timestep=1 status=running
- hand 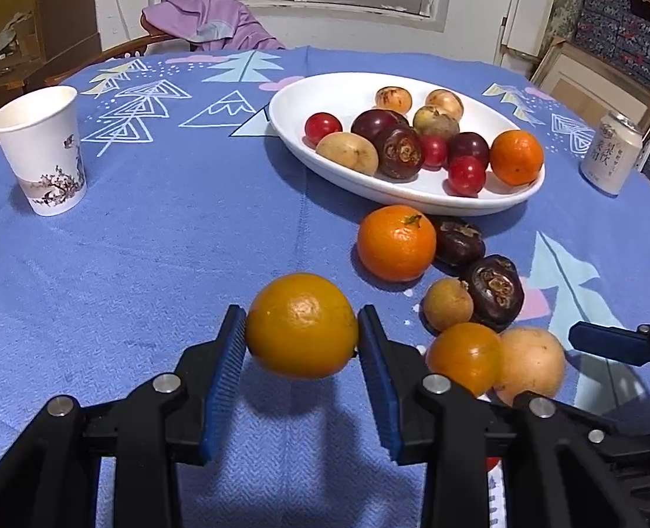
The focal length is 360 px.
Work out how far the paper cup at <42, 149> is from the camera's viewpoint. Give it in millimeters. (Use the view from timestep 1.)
The camera is 178 mm from the paper cup at <42, 149>.
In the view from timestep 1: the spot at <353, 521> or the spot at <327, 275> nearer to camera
The spot at <353, 521> is in front.
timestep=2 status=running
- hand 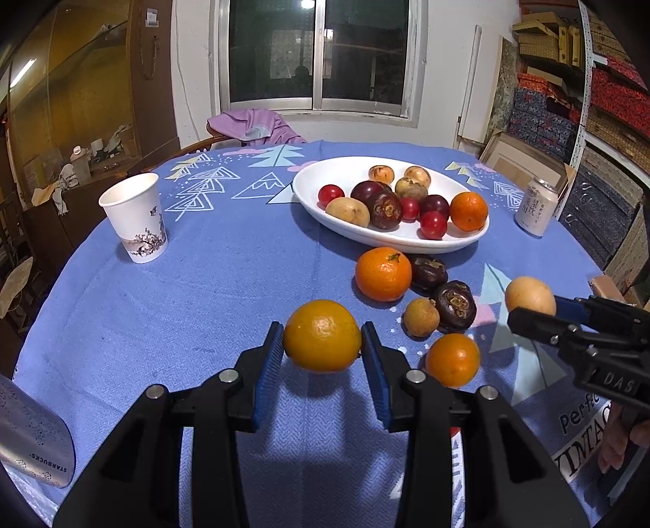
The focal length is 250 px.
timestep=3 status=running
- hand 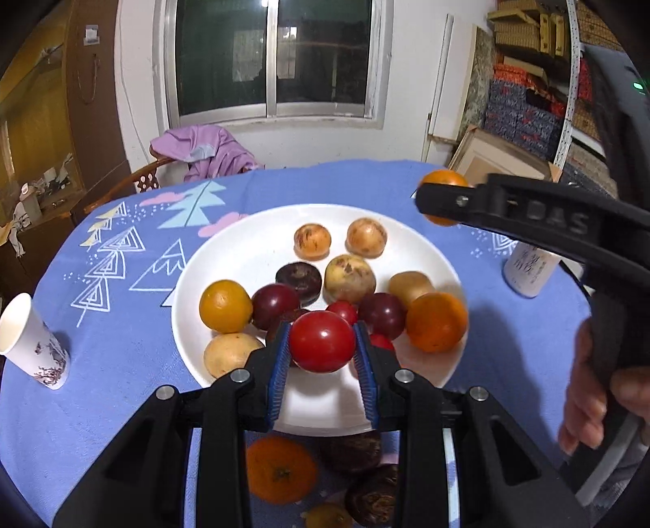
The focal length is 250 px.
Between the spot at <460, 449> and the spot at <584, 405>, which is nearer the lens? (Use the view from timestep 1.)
The spot at <460, 449>, I think.
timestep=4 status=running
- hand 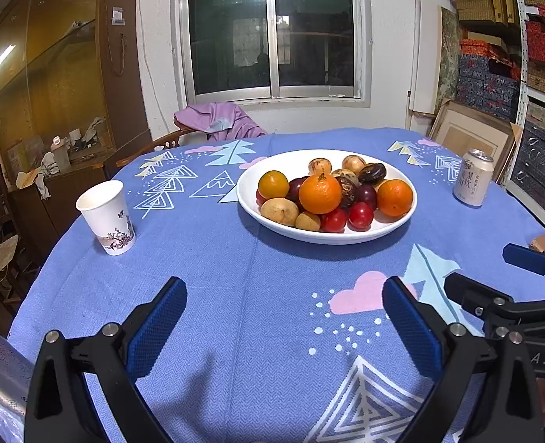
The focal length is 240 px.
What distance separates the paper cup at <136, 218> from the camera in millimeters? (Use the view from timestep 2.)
195 mm from the camera.
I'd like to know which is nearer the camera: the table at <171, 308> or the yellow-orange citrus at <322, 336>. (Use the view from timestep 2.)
That's the yellow-orange citrus.
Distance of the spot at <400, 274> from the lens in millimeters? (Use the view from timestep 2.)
183 mm or so.
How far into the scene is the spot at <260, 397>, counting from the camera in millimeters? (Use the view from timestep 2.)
It's about 71 mm away.
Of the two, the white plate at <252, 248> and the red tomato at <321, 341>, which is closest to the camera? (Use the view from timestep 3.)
The red tomato.
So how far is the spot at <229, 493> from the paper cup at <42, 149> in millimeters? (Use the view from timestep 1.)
Estimated: 233 mm.
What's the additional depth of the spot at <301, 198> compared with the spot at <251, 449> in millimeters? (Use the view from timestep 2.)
My estimate is 142 mm.
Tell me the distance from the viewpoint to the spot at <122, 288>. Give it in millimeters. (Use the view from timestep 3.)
229 mm or so.
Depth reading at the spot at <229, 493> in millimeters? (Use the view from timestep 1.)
125 mm.
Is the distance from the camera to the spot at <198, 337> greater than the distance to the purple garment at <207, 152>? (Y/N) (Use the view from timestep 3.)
N
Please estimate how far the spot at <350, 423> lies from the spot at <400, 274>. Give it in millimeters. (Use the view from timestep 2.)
My estimate is 112 mm.
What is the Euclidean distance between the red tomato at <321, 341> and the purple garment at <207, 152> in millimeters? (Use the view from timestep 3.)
It's about 947 mm.
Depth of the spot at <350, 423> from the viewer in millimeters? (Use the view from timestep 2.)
Its depth is about 130 mm.
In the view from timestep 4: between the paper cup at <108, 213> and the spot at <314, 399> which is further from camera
The paper cup at <108, 213> is deeper.
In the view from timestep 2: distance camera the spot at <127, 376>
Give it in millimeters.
Around 133 mm.
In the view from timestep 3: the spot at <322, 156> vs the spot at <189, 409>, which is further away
the spot at <322, 156>
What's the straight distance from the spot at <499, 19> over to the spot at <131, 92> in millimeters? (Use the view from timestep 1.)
~1504 mm
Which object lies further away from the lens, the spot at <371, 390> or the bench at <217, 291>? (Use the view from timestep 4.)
The bench at <217, 291> is deeper.
